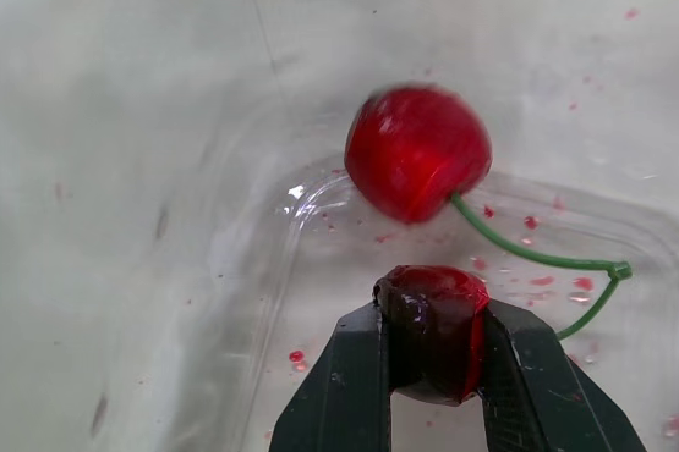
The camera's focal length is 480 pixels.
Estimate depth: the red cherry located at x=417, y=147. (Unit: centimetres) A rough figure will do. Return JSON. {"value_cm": 11}
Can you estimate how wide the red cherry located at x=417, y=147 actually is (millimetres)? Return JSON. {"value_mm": 34}
